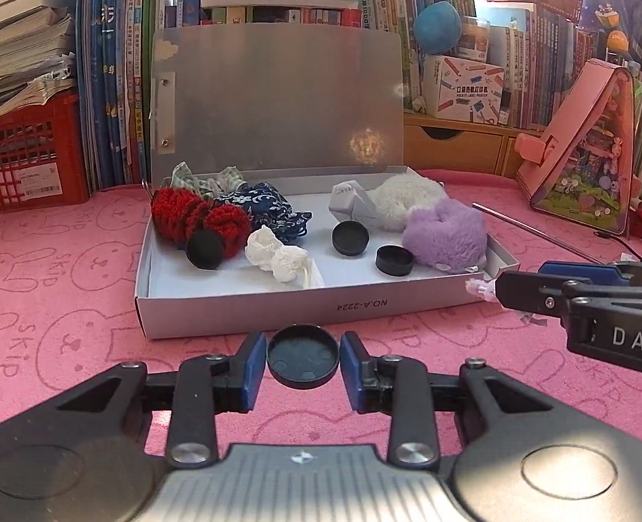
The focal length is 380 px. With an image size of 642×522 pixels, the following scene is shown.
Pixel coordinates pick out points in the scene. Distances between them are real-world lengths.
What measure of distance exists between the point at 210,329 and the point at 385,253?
0.164 m

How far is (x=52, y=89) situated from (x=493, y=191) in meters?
0.595

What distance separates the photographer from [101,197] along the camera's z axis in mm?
416

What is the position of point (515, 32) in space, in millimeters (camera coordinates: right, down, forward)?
(314, -358, 463)

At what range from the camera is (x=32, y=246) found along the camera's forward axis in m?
0.312

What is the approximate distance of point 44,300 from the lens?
24.9 centimetres

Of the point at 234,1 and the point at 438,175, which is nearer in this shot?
the point at 234,1

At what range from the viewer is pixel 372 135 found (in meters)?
0.458

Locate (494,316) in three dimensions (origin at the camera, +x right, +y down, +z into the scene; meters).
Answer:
(0.142, 0.046, 0.285)

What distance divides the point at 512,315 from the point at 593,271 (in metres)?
0.131

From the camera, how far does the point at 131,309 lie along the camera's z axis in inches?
10.09

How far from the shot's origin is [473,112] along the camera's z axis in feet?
1.689

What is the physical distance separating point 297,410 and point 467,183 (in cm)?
45.7

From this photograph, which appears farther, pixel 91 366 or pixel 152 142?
pixel 152 142

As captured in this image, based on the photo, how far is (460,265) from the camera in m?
0.310

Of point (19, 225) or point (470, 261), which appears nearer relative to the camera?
point (470, 261)

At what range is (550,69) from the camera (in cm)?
53.4

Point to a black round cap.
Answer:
[302,355]

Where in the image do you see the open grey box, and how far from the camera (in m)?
[304, 311], 0.248 m
